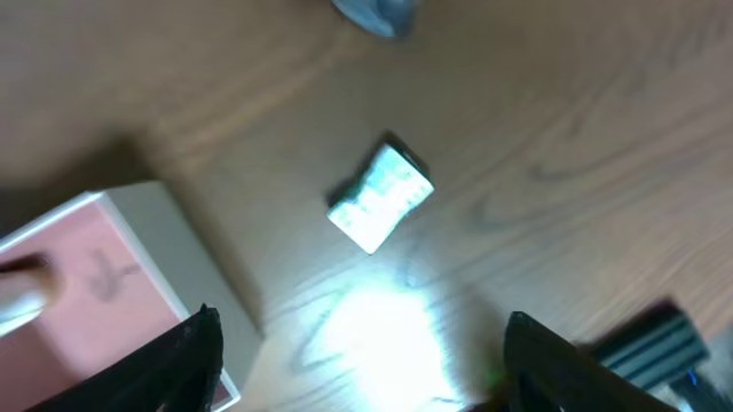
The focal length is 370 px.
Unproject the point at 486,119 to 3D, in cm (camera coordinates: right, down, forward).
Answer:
(11.8, -8.1, 35.4)

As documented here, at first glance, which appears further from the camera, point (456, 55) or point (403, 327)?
point (403, 327)

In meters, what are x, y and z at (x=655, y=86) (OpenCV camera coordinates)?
(0.282, -0.114, 0.355)

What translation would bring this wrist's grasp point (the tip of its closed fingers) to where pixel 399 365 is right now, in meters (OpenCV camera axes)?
(0.038, 0.133, 0.291)

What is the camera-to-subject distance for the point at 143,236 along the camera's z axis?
11.03 inches

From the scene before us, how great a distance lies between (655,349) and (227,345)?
0.424m

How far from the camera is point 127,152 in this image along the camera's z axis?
35.0cm

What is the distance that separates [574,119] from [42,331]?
1.845ft

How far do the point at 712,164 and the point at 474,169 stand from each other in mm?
240

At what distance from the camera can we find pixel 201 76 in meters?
0.342

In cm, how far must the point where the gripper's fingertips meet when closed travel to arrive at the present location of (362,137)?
27.7

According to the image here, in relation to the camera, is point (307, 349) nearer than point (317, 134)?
No

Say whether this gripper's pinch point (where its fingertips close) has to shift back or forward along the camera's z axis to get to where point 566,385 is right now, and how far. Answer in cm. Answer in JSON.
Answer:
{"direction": "back", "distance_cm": 2.8}

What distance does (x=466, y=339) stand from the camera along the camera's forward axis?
38.4 centimetres

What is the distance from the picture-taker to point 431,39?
0.343 meters

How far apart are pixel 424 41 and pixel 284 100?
141mm

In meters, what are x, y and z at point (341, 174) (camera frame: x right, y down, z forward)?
(-0.020, -0.029, 0.358)

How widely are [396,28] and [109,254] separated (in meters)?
0.346

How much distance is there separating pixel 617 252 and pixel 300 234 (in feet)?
1.056

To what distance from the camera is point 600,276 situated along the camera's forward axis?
0.379 m

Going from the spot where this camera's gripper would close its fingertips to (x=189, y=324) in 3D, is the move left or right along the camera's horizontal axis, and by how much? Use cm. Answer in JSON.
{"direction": "left", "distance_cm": 3.8}

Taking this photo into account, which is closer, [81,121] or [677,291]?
[81,121]

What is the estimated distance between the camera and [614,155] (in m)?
0.362

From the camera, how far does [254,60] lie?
1.121 feet

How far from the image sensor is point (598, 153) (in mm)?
362
